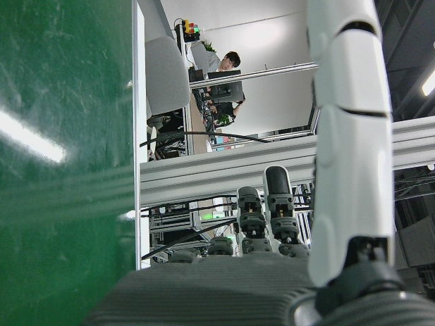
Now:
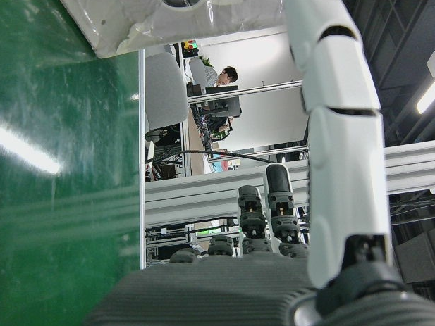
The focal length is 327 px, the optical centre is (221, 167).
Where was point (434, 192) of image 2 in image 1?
[432, 168]
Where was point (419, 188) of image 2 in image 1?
[420, 163]
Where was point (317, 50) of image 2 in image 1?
moved
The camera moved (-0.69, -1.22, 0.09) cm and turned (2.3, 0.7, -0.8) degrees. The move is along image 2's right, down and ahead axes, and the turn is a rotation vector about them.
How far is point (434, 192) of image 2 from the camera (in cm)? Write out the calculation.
Match in image 1: (432, 168)
Lens distortion: small
Without the rotation = (432, 168) rotated by (-2.3, -0.7, 0.8) degrees = (426, 184)
Shift in x = 426 - 434 = -8 px, too small to triangulate
Depth by eye ≈ 45.2 cm
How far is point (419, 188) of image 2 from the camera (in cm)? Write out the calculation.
Match in image 1: (420, 163)
Lens distortion: small
Without the rotation = (420, 163) rotated by (-2.3, -0.7, 0.8) degrees = (415, 179)
Shift in y = 179 - 188 = -9 px, too small to triangulate
Depth by eye ≈ 45.1 cm
